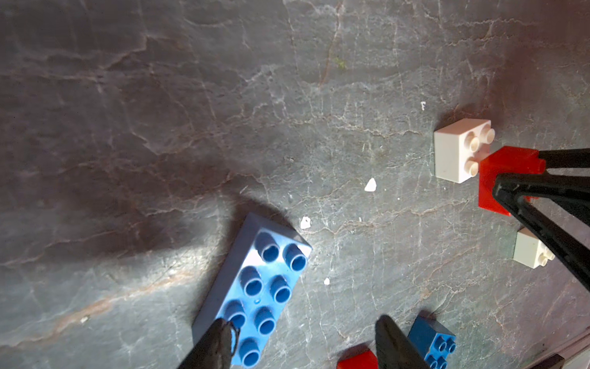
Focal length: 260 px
How far into the scene is the long blue brick located at (258, 285), counting from the camera?
1: 2.8 inches
2: 4.8 inches
3: 1.7 inches
2
How far into the scene is point (266, 103), counting from the camera?
1: 1.3 inches
2: 2.5 inches
3: 4.9 inches
4: 9.6 inches
3
How far into the scene is point (111, 121), counting from the camera?
1: 4.0 inches
2: 15.9 inches
3: 8.0 inches
1
How far into the scene is point (88, 226), counting from the camera?
1: 8.6 inches
2: 4.2 inches
2
How far into the scene is point (250, 117), counting from the camera?
1: 9.3 inches
2: 4.8 inches
3: 2.5 inches
2
